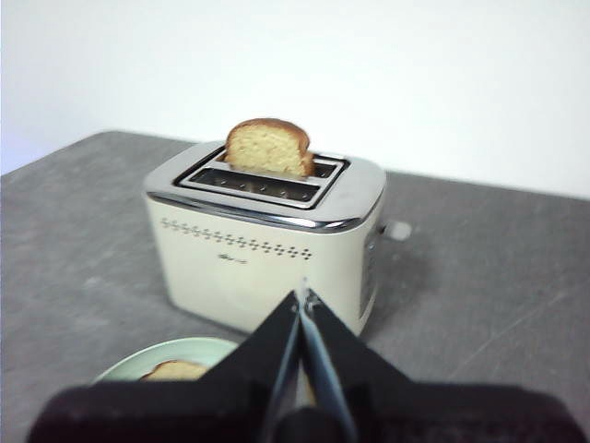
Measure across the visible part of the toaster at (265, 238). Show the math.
Real size: about 23.3 cm
Opposite edges: (153, 229), (374, 248)
Size in pixels = sqrt((374 - 153)^2 + (248 - 229)^2) = 222 px
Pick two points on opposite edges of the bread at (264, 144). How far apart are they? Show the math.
Real size: about 9.3 cm
Opposite edges: (226, 140), (306, 149)
Size in pixels = sqrt((306 - 226)^2 + (149 - 140)^2) = 81 px
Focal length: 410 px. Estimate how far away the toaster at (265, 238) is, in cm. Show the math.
Depth = focal length * real size / size in pixels = 410 * 23.3 / 222 = 43.0 cm
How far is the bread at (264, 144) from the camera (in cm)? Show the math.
Depth = focal length * real size / size in pixels = 410 * 9.3 / 81 = 47.1 cm
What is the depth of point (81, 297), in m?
0.552
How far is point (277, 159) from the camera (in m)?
0.456
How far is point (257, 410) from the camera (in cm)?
6.4
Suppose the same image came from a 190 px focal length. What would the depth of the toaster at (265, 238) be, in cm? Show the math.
Depth = focal length * real size / size in pixels = 190 * 23.3 / 222 = 19.9 cm
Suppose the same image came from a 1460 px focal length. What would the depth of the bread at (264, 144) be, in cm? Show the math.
Depth = focal length * real size / size in pixels = 1460 * 9.3 / 81 = 167.6 cm
